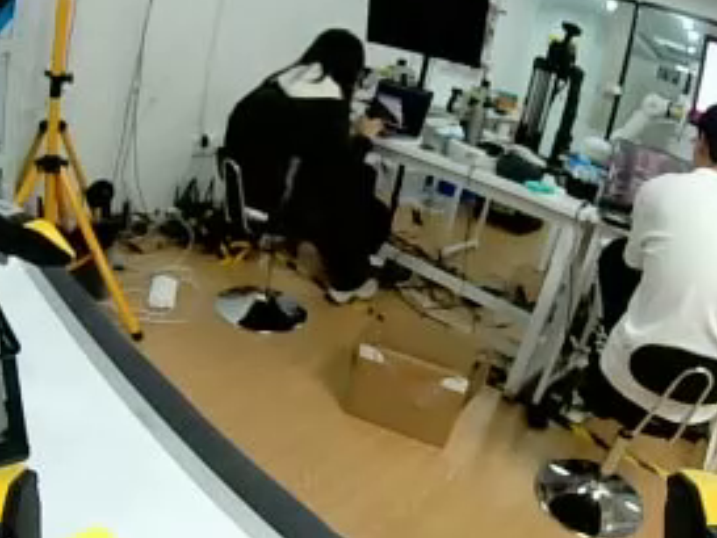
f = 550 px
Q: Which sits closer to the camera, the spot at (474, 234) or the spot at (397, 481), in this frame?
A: the spot at (397, 481)
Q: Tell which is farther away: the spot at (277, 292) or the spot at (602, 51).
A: the spot at (602, 51)
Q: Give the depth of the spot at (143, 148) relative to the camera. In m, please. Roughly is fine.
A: about 2.7 m
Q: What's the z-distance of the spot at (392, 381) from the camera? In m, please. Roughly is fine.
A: about 1.6 m
